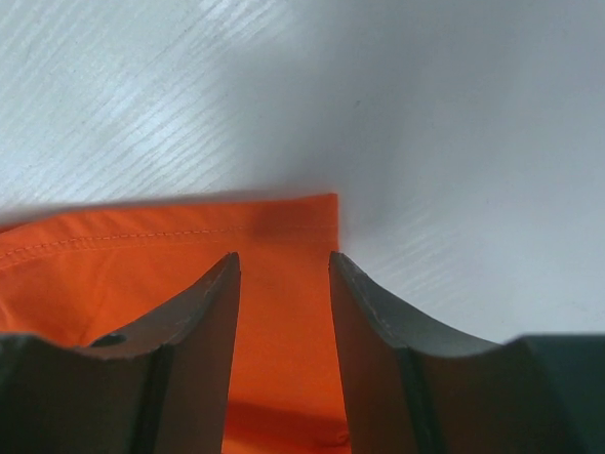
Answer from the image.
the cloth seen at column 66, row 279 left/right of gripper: left
